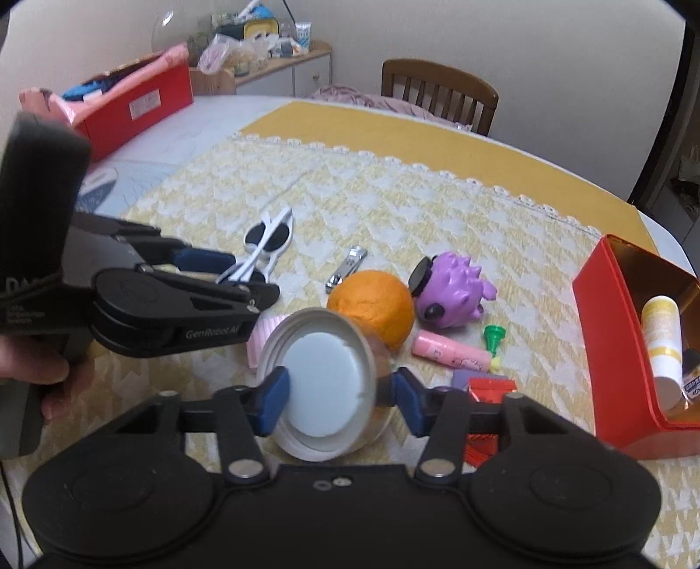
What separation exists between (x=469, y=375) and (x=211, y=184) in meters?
0.334

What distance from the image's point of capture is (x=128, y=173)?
0.386 m

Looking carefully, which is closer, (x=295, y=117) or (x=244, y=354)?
(x=244, y=354)

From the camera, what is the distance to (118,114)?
418mm

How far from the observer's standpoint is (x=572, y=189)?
1.278ft

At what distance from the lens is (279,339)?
151 mm

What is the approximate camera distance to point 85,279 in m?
0.098

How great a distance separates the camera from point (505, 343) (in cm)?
22.2

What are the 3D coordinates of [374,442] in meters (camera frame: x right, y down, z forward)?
(0.018, 0.083, 0.176)

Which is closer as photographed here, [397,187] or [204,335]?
[204,335]

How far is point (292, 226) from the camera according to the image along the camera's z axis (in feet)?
0.965

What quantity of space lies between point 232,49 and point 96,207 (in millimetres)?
541

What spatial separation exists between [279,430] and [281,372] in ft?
0.099

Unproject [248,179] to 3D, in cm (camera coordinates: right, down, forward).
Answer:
(-11.1, -13.9, 34.9)

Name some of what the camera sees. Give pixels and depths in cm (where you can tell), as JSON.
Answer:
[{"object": "round metal lid", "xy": [322, 385], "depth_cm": 13.8}, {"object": "open red box", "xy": [613, 350], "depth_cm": 17.8}, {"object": "purple spiky toy", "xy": [455, 289], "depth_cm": 19.8}, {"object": "pink tube", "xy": [451, 352], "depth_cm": 19.9}, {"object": "yellow-and-white bottle", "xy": [663, 337]}]

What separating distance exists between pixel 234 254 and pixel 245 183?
0.120m

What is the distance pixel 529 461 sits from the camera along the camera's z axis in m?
0.053
